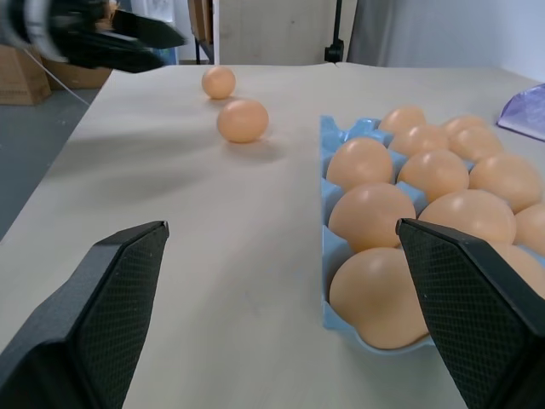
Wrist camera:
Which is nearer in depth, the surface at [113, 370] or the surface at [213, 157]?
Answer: surface at [113, 370]
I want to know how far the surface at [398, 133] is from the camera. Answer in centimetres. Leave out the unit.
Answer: 27.9
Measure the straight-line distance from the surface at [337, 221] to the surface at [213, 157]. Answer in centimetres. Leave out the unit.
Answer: 16.1
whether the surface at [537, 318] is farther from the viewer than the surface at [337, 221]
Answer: no
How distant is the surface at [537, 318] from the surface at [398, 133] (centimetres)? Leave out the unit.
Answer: 24.4
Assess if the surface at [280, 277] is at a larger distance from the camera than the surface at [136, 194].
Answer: no
